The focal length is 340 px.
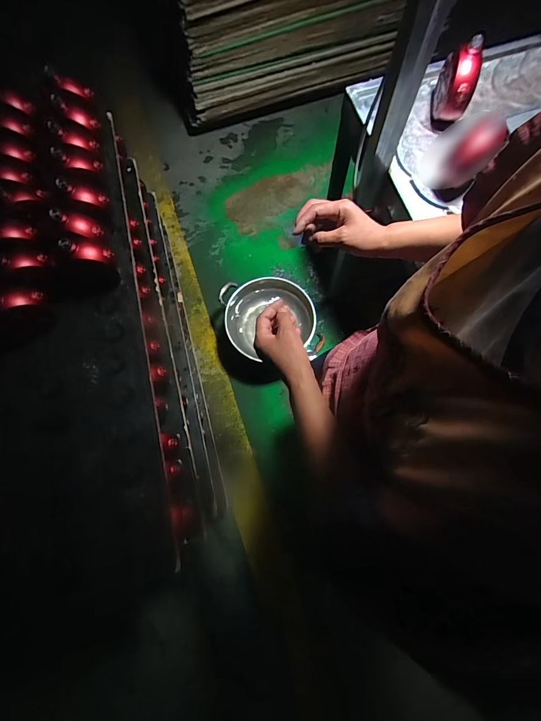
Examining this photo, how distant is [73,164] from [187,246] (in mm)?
787

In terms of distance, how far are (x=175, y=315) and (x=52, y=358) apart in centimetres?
47.9

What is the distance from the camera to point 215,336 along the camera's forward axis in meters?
1.457

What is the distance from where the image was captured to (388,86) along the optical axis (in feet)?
2.000

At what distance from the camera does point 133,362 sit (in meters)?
0.808

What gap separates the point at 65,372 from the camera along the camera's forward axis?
790 mm

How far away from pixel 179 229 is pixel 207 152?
49.1 cm

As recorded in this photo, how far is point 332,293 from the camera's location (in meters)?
1.520

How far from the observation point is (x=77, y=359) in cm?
80.1

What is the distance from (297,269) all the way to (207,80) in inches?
37.20

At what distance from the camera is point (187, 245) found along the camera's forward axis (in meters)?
1.577

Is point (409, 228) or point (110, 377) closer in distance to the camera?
point (409, 228)

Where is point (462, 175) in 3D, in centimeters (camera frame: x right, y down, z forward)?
(44.0, -42.2, 78.1)

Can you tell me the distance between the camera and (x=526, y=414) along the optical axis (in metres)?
0.169

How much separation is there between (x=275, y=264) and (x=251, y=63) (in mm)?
905

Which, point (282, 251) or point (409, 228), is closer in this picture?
point (409, 228)

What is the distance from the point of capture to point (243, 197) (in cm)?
166.5

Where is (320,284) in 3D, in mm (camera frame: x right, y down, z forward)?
(223, -337, 1513)

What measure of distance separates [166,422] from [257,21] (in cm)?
164.4

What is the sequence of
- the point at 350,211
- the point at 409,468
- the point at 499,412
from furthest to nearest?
1. the point at 350,211
2. the point at 409,468
3. the point at 499,412

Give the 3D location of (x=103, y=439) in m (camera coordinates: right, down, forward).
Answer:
(-0.364, 0.171, 0.743)

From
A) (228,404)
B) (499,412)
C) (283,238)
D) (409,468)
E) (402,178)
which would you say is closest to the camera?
(499,412)

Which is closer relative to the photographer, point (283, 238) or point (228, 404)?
point (228, 404)
